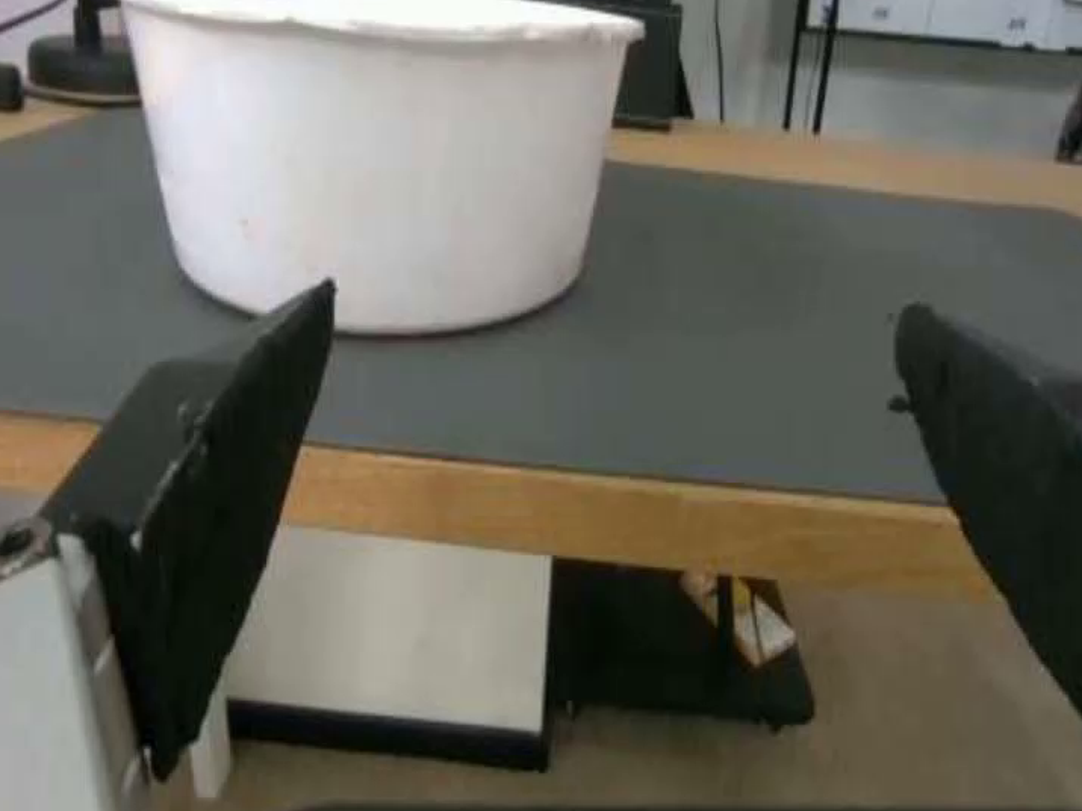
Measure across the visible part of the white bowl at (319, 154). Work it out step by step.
Actual size ≈ 18.5 cm
Opposite edges: (151, 139), (598, 179)
Size in pixels = sqrt((598 - 151)^2 + (179 - 139)^2) = 449 px
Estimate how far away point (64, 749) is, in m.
0.062
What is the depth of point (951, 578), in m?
0.251
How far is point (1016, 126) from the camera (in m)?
2.942
